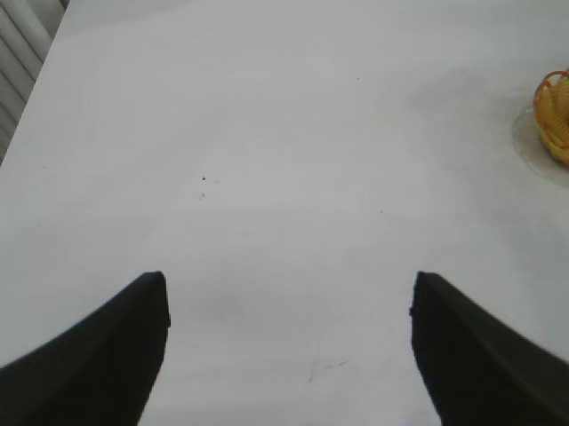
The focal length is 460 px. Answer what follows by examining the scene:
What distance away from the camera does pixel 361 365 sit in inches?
13.42

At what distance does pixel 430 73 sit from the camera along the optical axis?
1.706ft

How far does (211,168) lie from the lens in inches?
17.73

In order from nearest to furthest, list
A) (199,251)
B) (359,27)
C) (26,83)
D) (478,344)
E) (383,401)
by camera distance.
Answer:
(478,344) < (383,401) < (199,251) < (359,27) < (26,83)

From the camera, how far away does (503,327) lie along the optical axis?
91 millimetres

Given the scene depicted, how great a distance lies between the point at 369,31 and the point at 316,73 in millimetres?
100

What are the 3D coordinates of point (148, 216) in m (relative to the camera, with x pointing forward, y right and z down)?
(0.419, -0.130, 0.014)

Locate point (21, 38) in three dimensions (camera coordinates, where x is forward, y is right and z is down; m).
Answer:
(0.664, -0.385, -0.234)

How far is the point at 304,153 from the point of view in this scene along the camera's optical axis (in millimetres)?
459

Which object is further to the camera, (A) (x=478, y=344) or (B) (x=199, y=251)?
(B) (x=199, y=251)

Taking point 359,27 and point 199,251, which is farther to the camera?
point 359,27

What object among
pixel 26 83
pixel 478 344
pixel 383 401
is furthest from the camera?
pixel 26 83

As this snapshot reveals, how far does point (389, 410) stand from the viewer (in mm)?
323

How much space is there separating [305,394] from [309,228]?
139mm

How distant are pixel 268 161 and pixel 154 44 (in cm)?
23.7

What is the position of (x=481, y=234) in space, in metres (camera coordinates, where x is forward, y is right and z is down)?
(0.399, 0.165, 0.029)

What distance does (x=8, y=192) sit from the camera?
44.0cm

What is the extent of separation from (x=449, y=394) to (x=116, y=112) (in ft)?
1.561

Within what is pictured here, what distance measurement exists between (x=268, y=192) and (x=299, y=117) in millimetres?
101

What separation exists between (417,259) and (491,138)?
0.163 metres

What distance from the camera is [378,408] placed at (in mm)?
324

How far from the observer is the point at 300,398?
0.329 m
